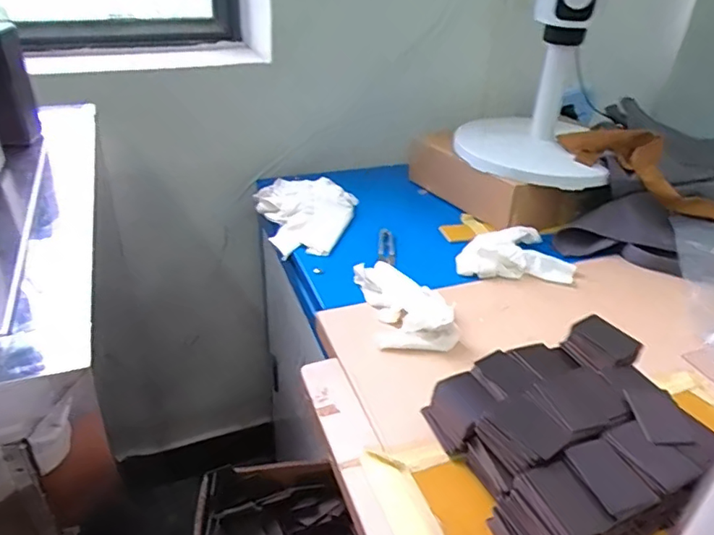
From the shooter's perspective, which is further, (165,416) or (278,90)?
(165,416)

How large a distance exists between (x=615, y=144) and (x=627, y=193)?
8.0 centimetres

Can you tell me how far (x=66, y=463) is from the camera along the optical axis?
0.505 metres

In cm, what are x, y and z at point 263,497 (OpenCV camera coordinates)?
(-11.4, 28.0, 67.3)

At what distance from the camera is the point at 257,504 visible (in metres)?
0.666

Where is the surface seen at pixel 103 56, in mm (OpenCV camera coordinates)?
(-406, -337, 884)

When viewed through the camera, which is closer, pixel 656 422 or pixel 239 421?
pixel 656 422

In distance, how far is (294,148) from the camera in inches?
41.48

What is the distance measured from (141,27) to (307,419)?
91.9 cm

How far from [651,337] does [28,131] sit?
30.60 inches

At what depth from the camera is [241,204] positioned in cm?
100.7

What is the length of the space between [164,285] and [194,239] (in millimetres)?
121

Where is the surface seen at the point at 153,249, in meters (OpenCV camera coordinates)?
(-0.371, -0.032, 1.007)

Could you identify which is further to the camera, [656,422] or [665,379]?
[665,379]

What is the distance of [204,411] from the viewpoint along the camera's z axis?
1.264 m

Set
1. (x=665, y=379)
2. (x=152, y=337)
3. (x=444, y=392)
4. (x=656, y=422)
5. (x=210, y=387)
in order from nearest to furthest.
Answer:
(x=656, y=422) → (x=444, y=392) → (x=665, y=379) → (x=152, y=337) → (x=210, y=387)

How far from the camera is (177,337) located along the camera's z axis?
3.642 ft

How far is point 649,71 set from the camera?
1.296 meters

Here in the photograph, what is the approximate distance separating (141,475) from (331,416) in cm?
91.9

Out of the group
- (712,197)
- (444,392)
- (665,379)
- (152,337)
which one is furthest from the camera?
(152,337)

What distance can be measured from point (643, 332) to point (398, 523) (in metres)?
0.401

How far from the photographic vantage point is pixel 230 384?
1246 mm

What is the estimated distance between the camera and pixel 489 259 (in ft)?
2.466
